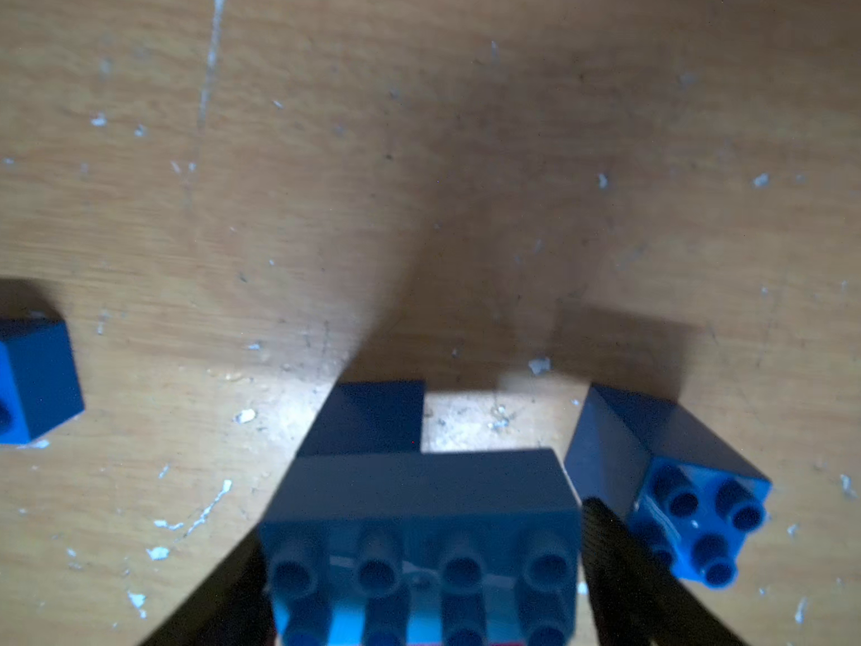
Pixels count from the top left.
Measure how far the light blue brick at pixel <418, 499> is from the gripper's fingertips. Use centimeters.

Looks like 3.4 centimeters.

